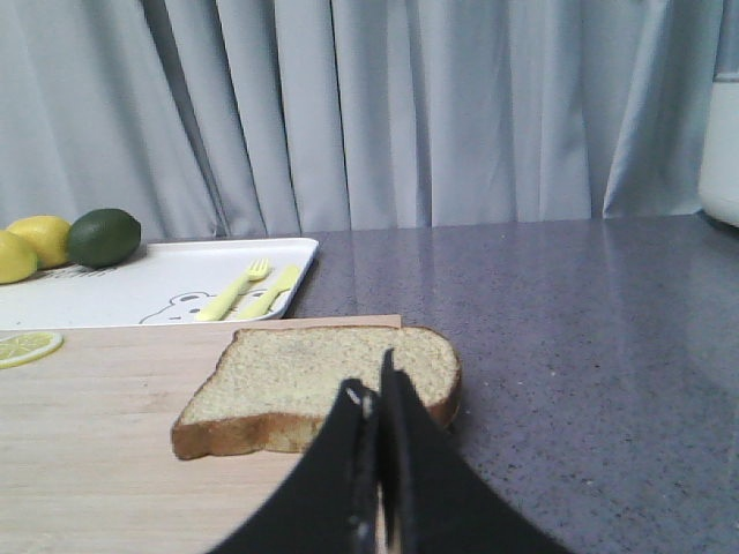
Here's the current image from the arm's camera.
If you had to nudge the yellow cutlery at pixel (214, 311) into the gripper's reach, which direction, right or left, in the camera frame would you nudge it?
Right

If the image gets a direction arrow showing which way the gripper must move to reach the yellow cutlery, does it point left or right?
Left

